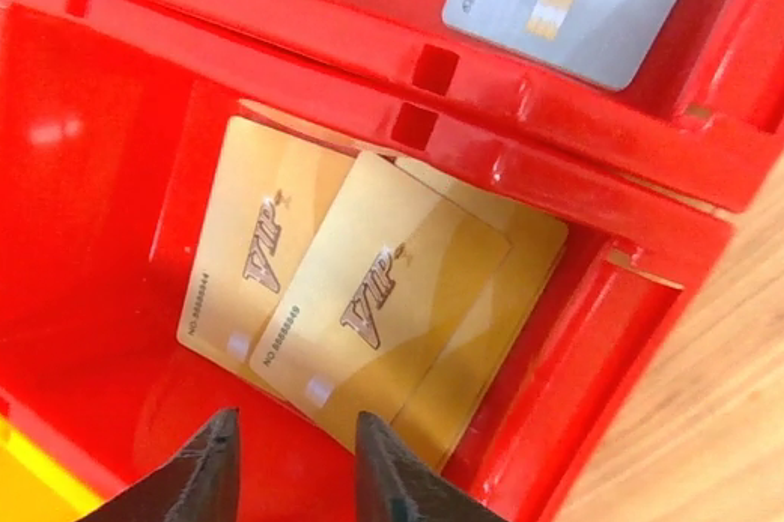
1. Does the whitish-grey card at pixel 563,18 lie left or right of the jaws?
right
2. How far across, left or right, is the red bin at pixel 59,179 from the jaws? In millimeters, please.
left: 72 mm
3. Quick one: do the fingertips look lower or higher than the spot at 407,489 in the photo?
higher
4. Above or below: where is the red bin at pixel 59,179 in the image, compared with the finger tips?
above
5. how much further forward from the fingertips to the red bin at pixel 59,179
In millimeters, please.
83 mm
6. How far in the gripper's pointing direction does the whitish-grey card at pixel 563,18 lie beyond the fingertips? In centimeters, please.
8.6 cm
